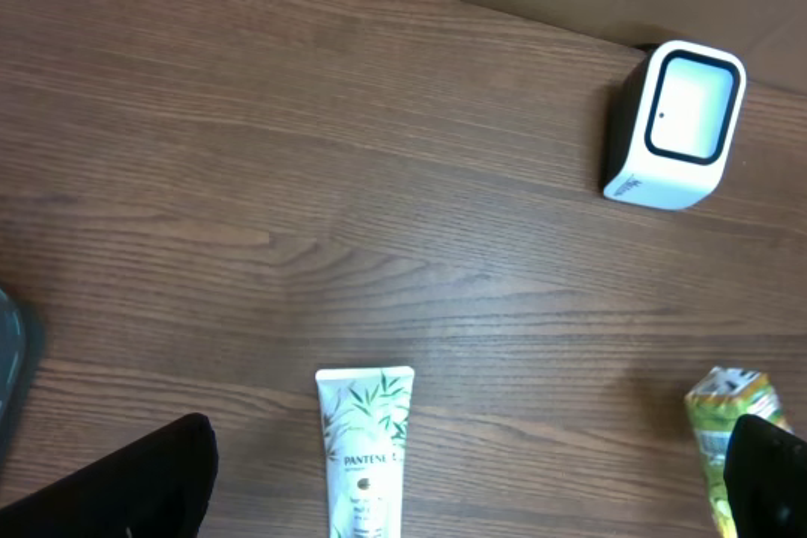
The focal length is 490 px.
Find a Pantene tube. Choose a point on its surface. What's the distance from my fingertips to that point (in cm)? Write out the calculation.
Where the fingertips would meet: pixel (459, 442), depth: about 9.5 cm
Pantene tube: pixel (365, 393), depth: about 38.4 cm
Forward = object depth - fingertip depth = 38.4 - 9.5 = 28.9 cm
Right of the fingertips: about -7.7 cm
Down from the fingertips: about 6.4 cm
Straight-line distance = sqrt(forward^2 + right^2 + down^2) = sqrt(28.9^2 + (-7.7)^2 + 6.4^2) = 30.6 cm
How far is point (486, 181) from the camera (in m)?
0.439
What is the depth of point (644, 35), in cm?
47.1
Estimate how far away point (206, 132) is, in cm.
39.9
